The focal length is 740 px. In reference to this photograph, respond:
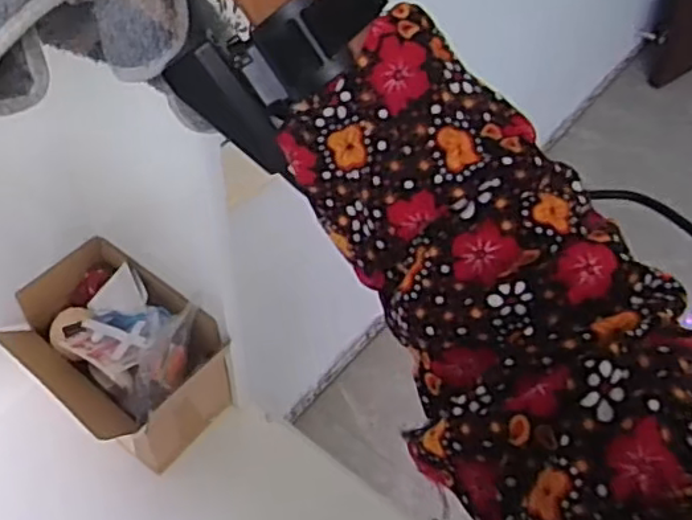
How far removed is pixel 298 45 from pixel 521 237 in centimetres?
11.6

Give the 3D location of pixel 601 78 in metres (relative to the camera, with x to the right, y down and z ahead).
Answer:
(0.642, -0.464, 1.946)

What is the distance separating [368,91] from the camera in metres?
0.28

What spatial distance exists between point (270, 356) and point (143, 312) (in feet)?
2.93

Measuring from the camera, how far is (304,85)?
0.989 feet

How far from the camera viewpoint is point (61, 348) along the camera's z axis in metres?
0.72

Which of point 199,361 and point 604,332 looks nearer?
point 604,332

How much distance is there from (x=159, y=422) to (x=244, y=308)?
88.8 cm

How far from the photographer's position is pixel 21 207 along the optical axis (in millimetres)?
694

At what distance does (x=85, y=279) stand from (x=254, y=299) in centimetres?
81.1

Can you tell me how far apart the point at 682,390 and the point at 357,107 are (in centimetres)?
14.6

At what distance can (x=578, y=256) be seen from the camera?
0.938 ft

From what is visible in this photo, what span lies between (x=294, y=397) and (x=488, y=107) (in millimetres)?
1351

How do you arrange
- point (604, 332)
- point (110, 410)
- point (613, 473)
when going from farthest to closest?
1. point (110, 410)
2. point (604, 332)
3. point (613, 473)

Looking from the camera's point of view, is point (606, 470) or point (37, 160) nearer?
point (606, 470)

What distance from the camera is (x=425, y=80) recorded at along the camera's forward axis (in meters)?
0.29

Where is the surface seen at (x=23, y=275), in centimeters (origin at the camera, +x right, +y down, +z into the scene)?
(-32.2, 1.6, 71.4)

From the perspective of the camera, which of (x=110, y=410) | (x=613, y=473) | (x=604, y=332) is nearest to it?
(x=613, y=473)

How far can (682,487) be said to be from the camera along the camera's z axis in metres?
0.24

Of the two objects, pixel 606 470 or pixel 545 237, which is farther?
pixel 545 237

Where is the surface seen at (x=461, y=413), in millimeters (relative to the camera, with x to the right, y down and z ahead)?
(42, 57, 290)

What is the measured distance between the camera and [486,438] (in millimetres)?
277

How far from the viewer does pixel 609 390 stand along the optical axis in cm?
25.5
